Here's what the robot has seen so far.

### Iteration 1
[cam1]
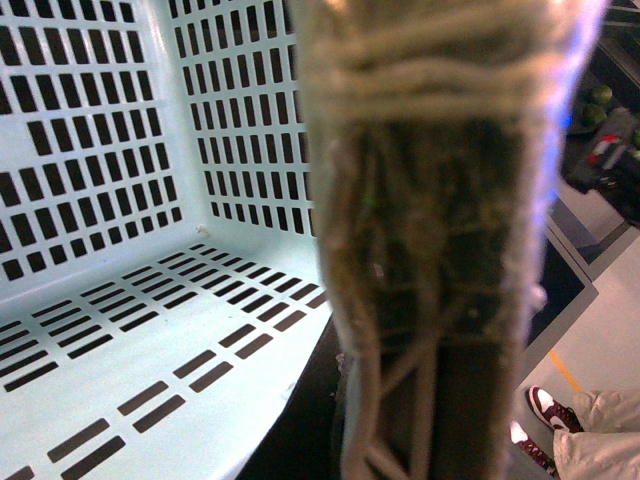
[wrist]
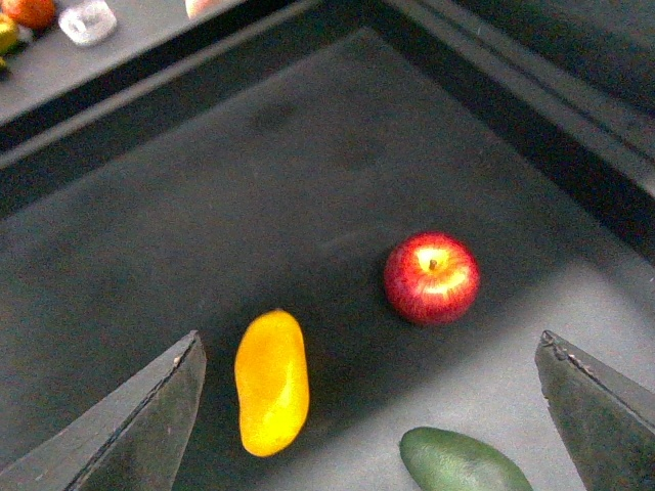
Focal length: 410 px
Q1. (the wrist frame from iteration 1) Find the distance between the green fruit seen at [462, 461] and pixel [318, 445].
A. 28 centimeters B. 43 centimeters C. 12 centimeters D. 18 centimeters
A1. C


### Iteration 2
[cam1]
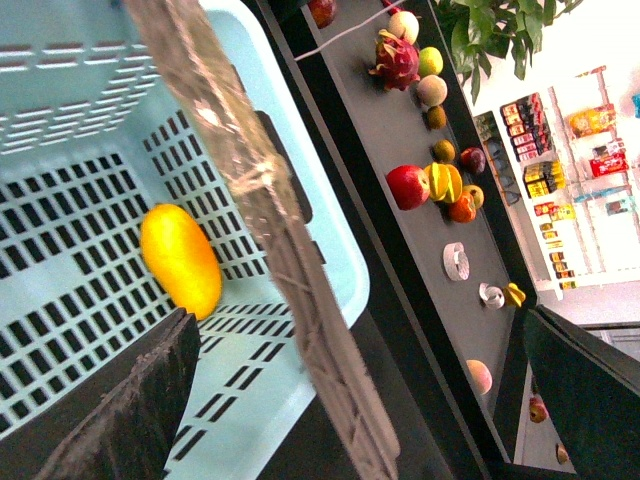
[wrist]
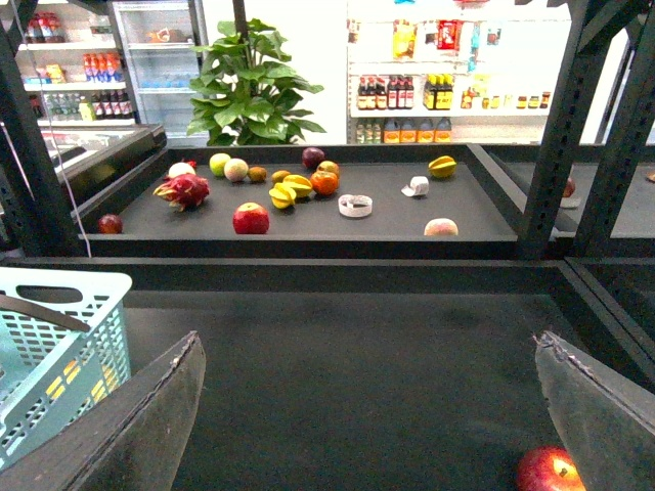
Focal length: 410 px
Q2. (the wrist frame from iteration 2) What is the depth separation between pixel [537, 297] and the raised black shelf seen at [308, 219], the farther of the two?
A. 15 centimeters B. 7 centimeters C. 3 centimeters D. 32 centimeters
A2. D

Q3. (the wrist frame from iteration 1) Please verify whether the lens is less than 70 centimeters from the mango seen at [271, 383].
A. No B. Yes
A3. B

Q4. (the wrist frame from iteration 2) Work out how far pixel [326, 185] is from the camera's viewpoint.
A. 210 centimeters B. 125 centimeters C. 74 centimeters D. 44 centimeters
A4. B

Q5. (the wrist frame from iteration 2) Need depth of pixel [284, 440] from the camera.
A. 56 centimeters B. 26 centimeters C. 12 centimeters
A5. A

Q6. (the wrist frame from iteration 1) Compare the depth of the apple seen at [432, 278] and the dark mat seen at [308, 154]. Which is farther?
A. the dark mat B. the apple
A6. A

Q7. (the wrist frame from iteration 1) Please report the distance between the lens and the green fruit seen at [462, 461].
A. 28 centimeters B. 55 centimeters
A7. A

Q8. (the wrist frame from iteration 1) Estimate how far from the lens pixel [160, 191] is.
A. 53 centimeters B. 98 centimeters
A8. A

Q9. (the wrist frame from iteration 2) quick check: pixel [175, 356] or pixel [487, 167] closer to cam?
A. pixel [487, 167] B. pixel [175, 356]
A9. B

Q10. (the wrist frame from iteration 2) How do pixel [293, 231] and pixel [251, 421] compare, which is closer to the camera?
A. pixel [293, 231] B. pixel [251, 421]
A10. B

